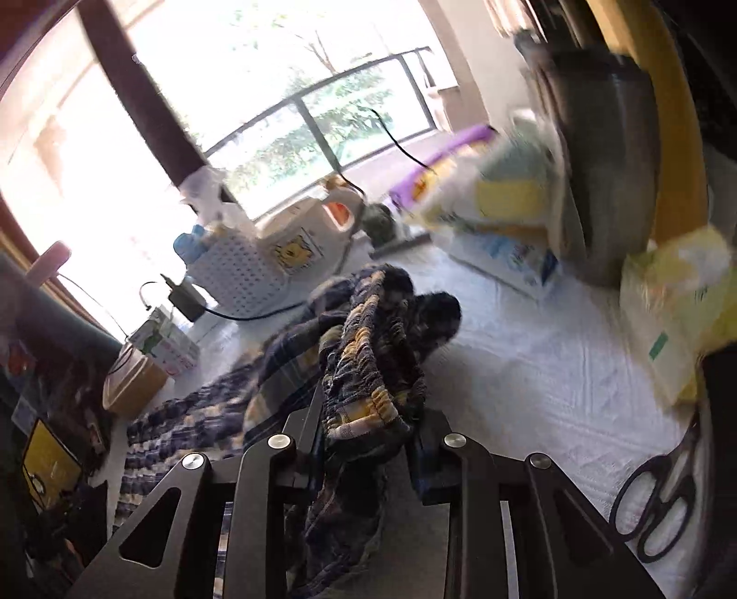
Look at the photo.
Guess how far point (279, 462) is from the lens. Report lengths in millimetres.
69 mm

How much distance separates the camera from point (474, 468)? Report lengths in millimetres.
64 mm

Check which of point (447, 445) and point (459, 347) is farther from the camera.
point (459, 347)

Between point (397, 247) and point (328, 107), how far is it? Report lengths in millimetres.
1737 mm

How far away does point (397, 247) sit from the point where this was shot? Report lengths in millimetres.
304 mm

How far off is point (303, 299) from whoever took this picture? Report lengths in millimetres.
337 mm

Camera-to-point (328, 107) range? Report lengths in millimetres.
1463 mm

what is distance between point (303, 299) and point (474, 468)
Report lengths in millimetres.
298 mm

